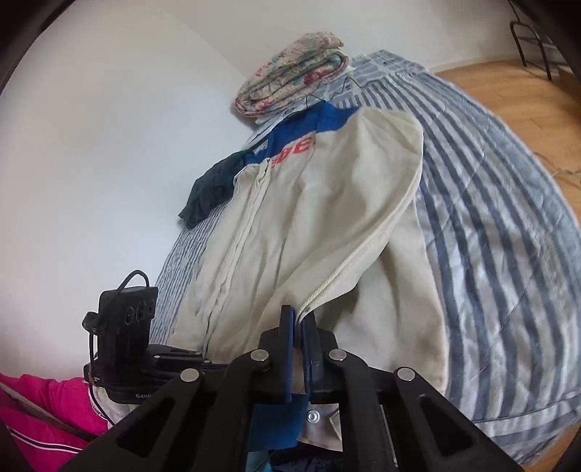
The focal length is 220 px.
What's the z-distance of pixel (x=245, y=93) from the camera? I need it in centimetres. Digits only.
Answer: 106.9
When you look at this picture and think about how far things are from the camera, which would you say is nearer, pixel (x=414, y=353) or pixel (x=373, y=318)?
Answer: pixel (x=414, y=353)
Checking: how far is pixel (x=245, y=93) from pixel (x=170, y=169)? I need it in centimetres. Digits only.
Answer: 66.2
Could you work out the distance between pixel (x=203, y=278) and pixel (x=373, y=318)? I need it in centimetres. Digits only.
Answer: 31.6
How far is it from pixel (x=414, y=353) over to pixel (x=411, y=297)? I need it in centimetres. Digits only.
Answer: 4.4
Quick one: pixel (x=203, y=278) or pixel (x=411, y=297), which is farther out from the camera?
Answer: pixel (x=203, y=278)
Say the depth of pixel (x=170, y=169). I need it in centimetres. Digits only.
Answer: 85.2
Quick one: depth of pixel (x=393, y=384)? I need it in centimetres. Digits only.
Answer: 6.7
